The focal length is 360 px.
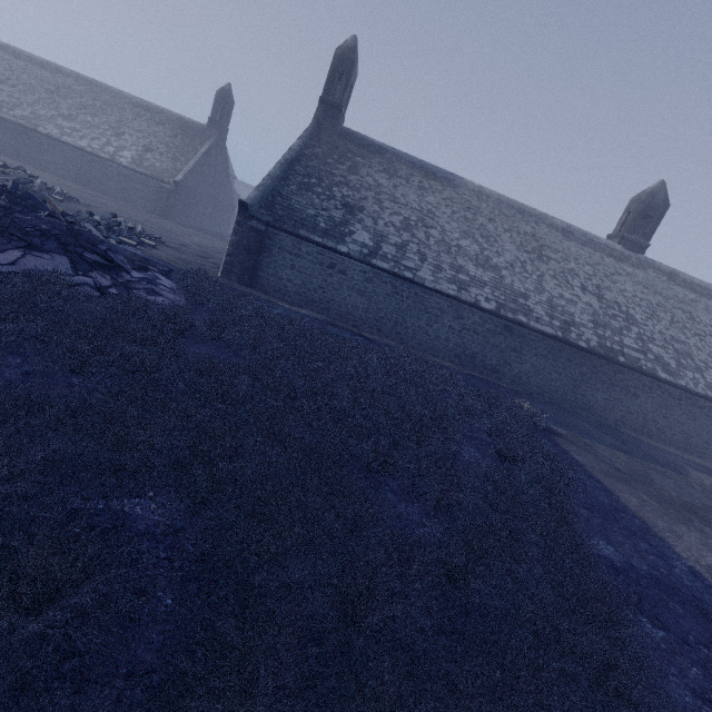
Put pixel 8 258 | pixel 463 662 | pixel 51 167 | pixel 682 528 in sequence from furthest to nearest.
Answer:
1. pixel 51 167
2. pixel 682 528
3. pixel 8 258
4. pixel 463 662

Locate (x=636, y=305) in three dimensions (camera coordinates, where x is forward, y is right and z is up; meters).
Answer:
(18.80, 14.83, 2.67)

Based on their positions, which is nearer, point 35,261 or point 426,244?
point 35,261

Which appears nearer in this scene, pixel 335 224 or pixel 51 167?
pixel 335 224

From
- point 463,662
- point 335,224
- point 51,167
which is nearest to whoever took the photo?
point 463,662

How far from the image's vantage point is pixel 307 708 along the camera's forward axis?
2.11 metres

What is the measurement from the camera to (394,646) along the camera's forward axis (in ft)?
8.87

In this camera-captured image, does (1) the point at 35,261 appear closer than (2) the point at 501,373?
Yes

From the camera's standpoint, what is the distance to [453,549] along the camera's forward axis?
388 centimetres

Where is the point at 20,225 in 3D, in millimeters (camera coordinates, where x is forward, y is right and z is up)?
(8531, -8038, 3133)

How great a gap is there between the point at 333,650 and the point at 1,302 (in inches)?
251

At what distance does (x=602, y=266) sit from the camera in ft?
65.2

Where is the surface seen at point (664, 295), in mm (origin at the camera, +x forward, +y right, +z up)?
(20172, 17493, 3436)

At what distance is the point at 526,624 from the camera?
3.51m

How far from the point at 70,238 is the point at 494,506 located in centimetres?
1131

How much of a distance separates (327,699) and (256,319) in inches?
360

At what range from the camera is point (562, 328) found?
16.2 meters

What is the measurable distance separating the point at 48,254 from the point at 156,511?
26.6 feet

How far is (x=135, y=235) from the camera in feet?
52.4

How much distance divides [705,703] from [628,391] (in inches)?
632

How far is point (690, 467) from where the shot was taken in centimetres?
1454

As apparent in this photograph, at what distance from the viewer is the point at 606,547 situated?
19.3 ft

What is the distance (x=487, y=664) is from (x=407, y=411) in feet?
15.0
